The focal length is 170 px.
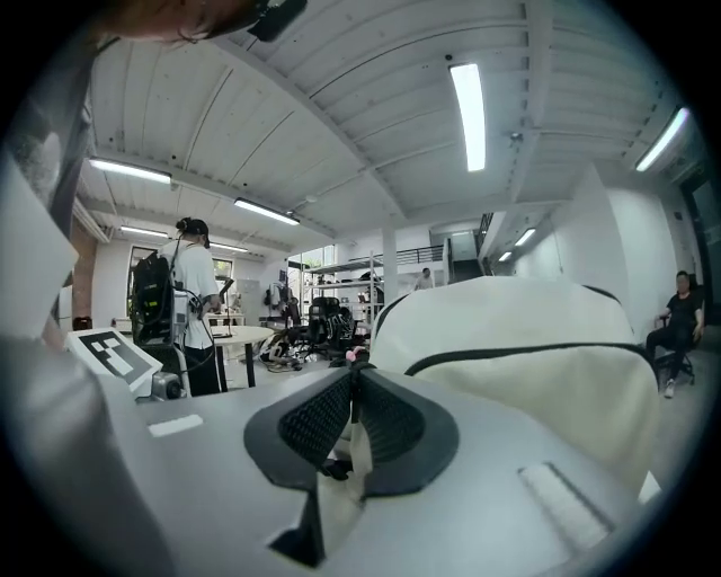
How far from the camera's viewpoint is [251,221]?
3.276 meters

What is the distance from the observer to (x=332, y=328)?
2.572 m

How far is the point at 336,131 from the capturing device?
1.347 metres

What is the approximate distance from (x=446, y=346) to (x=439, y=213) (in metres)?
3.390

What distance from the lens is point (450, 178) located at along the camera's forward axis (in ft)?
6.973

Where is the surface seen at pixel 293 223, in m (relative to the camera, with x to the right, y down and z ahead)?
(-1.161, -1.126, 2.803)

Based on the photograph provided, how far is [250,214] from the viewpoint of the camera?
2.984 metres

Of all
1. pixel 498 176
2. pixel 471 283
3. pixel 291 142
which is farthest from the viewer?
pixel 498 176

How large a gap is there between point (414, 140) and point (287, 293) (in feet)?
11.118

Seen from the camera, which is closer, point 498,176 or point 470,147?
point 470,147

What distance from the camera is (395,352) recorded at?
0.462 feet

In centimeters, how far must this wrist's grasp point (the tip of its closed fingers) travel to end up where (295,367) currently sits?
275.7

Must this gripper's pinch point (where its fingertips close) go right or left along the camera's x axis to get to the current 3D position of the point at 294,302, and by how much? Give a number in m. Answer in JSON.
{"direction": "left", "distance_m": 1.304}

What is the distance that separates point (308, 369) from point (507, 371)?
2864 mm

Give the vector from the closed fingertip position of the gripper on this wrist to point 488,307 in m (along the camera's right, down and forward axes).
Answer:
(0.137, -0.033, 0.038)

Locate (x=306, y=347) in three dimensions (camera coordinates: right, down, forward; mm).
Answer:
(-1022, 1208, 3164)

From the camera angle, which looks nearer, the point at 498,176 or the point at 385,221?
the point at 498,176

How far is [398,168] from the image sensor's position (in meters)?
2.038

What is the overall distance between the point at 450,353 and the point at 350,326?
2574mm

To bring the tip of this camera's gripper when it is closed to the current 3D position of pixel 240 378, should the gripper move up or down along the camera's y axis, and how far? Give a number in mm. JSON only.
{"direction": "down", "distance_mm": 1228}

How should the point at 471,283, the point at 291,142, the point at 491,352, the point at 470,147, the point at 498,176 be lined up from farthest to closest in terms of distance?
the point at 498,176, the point at 291,142, the point at 470,147, the point at 471,283, the point at 491,352

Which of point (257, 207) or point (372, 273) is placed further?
point (372, 273)

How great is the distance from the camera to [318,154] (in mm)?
1771

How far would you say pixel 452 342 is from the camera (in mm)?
124

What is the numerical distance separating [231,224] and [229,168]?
1.988 meters

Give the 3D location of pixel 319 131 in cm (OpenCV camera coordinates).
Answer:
(-42.2, -167.8, 141.6)

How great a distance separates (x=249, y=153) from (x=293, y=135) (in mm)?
653
